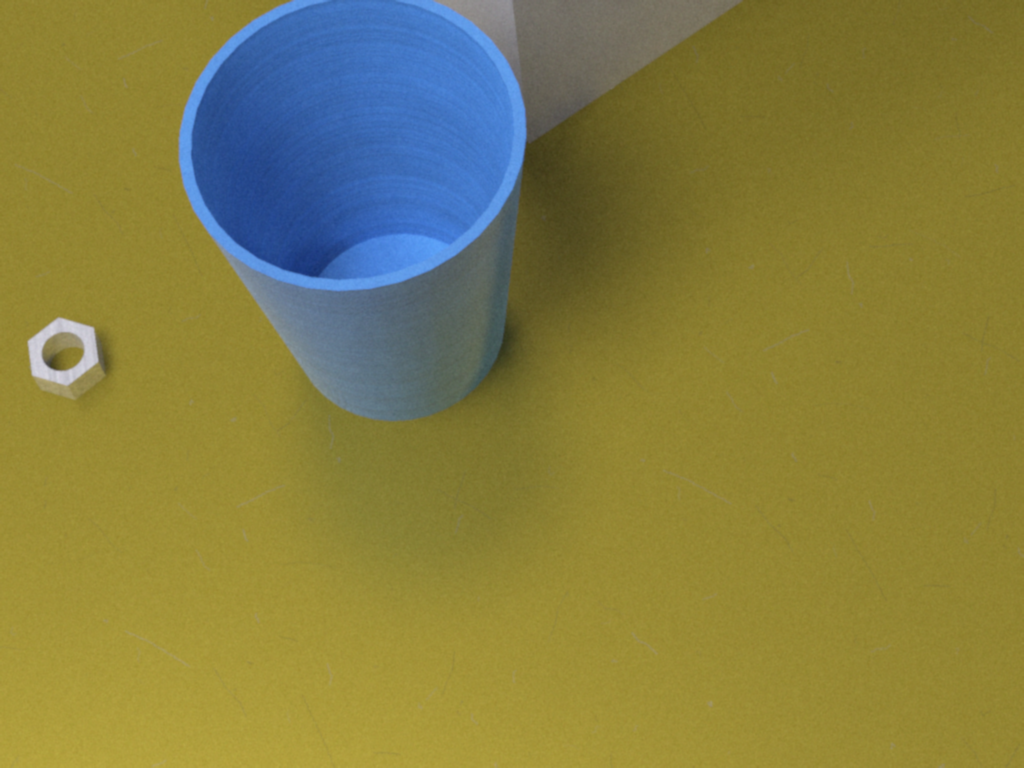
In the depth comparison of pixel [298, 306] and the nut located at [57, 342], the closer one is pixel [298, 306].
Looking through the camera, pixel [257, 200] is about 0.668 meters away.
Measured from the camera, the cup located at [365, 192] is 0.703 meters away.
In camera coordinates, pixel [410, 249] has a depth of 0.720 meters.
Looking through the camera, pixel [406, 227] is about 0.719 meters away.
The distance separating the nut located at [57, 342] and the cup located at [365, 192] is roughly 0.100 meters.
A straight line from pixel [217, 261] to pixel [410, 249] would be 0.058 meters long.
